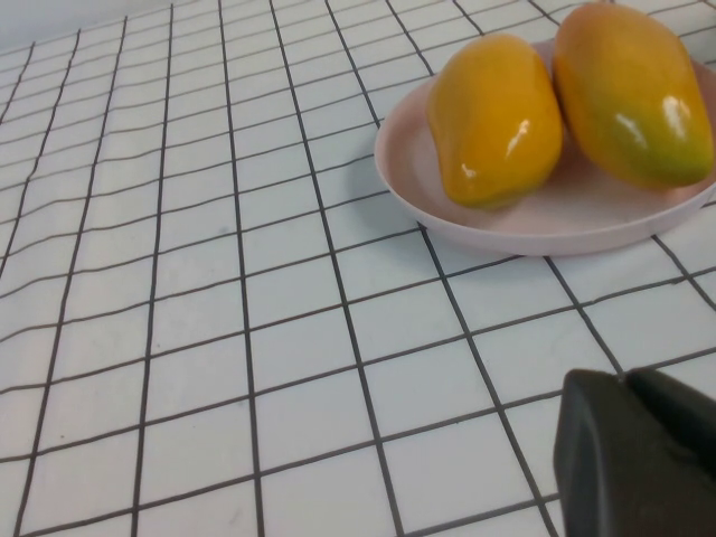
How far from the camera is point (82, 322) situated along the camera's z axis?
0.354 meters

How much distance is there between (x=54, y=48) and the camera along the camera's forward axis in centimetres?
67.7

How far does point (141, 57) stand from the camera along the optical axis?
60.8cm

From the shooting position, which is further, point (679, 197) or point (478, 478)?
point (679, 197)

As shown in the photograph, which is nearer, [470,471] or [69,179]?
[470,471]

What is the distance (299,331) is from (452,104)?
0.135m

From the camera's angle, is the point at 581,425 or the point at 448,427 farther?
the point at 448,427

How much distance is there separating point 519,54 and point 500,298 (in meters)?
0.128

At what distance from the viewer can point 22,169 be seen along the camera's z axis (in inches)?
19.54

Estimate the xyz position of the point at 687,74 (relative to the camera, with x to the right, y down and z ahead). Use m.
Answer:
(0.149, -0.091, 0.304)

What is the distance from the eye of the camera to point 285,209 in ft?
1.277

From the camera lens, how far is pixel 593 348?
273 millimetres

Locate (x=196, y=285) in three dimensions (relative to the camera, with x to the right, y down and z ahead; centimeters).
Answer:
(-8.3, 0.4, 35.6)

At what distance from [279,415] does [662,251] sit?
0.184 metres

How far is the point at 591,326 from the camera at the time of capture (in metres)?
0.282

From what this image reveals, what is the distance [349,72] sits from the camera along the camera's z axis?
0.502 meters

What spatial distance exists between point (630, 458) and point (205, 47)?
582 mm

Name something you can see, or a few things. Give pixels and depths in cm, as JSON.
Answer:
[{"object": "pink plate", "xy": [526, 229], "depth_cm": 33.1}]
